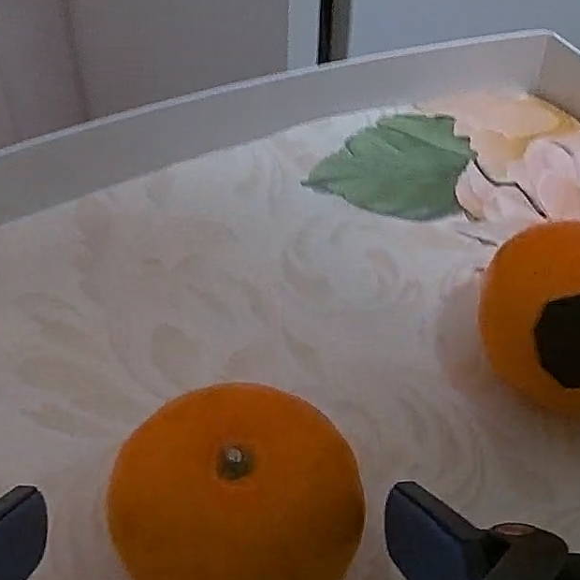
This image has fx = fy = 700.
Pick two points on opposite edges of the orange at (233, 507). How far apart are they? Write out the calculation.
Physical size ≈ 5.5 cm
Opposite edges: (110, 529), (360, 486)
Size in pixels = √((360 - 110)² + (529 - 486)²) = 254 px
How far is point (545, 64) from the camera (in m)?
0.273
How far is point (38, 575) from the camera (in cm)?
16.9
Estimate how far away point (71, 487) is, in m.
0.184
